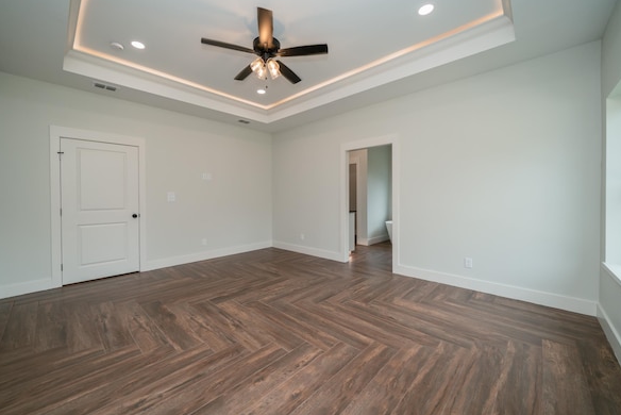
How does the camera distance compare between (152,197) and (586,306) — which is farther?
(152,197)

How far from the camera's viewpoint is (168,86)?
3949mm

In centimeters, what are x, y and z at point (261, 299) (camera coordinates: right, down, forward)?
(-61, 110, 324)

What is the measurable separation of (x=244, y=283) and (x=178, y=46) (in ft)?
10.2

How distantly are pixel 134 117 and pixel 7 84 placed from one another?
1.38 metres

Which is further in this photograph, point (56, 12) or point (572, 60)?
point (572, 60)

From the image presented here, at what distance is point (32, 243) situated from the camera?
3.37 m

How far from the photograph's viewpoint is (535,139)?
3.06 metres

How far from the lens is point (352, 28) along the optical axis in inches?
109

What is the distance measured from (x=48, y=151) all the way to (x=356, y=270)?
15.6 feet

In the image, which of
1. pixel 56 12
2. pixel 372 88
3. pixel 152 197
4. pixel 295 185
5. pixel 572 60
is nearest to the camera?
pixel 56 12

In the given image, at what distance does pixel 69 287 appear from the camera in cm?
358

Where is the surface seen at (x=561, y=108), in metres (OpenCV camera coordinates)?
(2.66, -1.06, 2.90)

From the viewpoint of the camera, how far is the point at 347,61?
3.43 meters

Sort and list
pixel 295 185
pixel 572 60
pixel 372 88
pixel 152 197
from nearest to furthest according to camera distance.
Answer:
pixel 572 60 < pixel 372 88 < pixel 152 197 < pixel 295 185

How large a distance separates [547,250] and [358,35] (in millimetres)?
3137

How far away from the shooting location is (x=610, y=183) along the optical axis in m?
2.50

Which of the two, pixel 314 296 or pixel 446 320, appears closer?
pixel 446 320

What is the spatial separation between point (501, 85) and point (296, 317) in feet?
11.8

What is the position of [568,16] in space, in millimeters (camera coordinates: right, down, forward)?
(2212, -1646, 2330)

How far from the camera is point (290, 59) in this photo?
3.37 metres

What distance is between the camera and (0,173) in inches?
123

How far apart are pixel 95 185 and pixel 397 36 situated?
4540 mm
